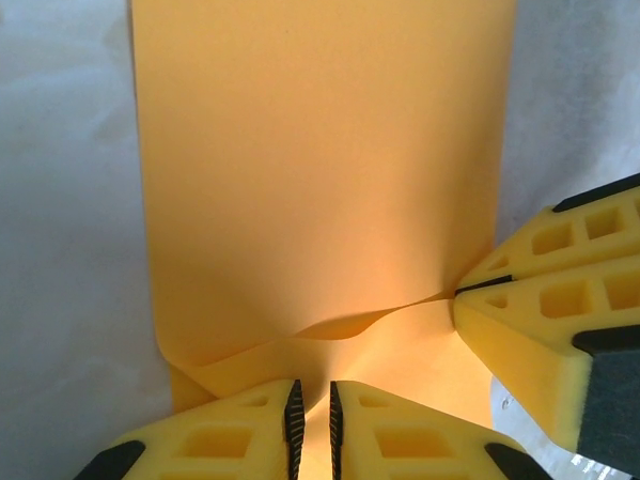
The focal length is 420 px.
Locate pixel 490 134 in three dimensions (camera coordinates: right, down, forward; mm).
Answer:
(48, -30, 120)

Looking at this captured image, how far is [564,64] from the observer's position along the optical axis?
13.6 centimetres

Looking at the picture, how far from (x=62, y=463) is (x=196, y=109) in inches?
2.45

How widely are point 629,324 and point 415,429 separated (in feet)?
0.153

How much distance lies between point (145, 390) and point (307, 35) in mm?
71

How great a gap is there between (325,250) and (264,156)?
2.5cm

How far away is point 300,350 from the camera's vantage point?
9.2 cm

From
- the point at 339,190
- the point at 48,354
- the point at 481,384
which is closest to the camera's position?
the point at 48,354

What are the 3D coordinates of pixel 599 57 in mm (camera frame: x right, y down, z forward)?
(98, -64, 149)

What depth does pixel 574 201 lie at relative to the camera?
117 mm

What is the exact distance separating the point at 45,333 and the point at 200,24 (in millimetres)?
54

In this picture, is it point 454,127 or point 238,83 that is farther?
point 454,127

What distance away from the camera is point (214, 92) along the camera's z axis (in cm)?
7.0

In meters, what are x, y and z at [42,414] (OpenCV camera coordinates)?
(-0.043, 0.027, 0.064)

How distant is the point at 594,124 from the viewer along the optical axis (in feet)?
0.517

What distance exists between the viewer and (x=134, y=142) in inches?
2.52

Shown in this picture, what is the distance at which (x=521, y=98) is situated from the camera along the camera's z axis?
125 mm

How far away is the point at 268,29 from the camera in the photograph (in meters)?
0.074

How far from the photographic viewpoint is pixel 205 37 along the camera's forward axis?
68mm

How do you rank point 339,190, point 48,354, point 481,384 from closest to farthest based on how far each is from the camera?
1. point 48,354
2. point 339,190
3. point 481,384

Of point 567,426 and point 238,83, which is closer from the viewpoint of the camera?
point 238,83

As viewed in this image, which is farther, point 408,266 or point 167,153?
point 408,266

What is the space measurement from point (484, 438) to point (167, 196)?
6.3cm
